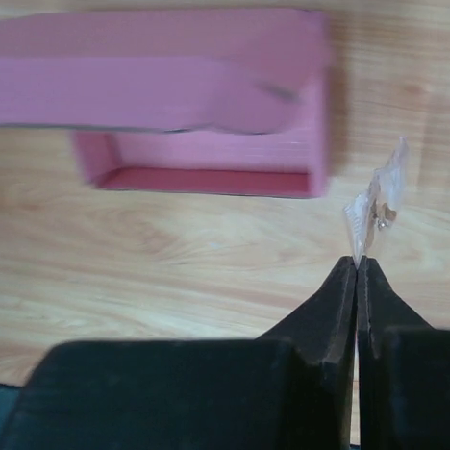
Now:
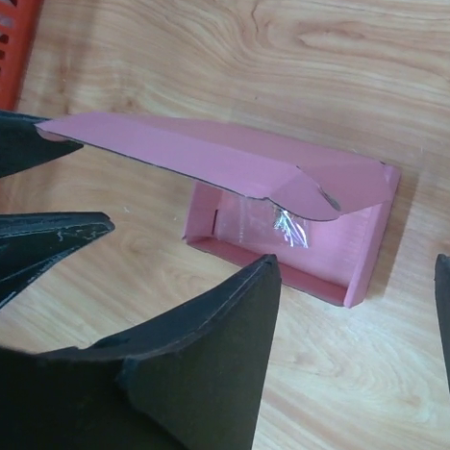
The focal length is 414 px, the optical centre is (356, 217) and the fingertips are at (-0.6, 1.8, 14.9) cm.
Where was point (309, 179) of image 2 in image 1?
[244, 72]
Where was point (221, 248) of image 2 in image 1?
[141, 179]
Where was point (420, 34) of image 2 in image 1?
out of view
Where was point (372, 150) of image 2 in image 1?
out of view
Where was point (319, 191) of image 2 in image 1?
[263, 86]
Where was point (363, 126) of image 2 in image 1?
out of view
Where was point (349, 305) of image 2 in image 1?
[323, 191]
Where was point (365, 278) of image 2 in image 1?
[325, 153]
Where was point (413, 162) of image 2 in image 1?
out of view
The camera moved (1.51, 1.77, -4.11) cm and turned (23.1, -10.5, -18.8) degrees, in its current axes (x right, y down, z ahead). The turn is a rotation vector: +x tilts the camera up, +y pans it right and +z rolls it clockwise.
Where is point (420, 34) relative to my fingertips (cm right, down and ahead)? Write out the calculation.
In image 1: out of view, so can't triangulate
Depth by eye ≈ 23.9 cm
Right of the camera = (x - centre x) × depth / focal length = (420 - 356) × 23.9 / 414 = 3.7 cm
Down from the camera = (y - centre y) × depth / focal length = (34 - 217) × 23.9 / 414 = -10.6 cm
From the fingertips = (right, down, depth) - fingertips = (3.7, -10.6, 23.9) - (-0.6, 1.8, 14.9) = (4.3, -12.4, 9.0) cm
Between the fingers? no
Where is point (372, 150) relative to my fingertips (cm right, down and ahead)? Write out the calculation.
In image 1: out of view, so can't triangulate
Depth by eye ≈ 24.9 cm
Right of the camera = (x - centre x) × depth / focal length = (372 - 356) × 24.9 / 414 = 1.0 cm
Down from the camera = (y - centre y) × depth / focal length = (150 - 217) × 24.9 / 414 = -4.0 cm
From the fingertips = (right, down, depth) - fingertips = (1.0, -4.0, 24.9) - (-0.6, 1.8, 14.9) = (1.6, -5.8, 10.0) cm
Between the fingers? no
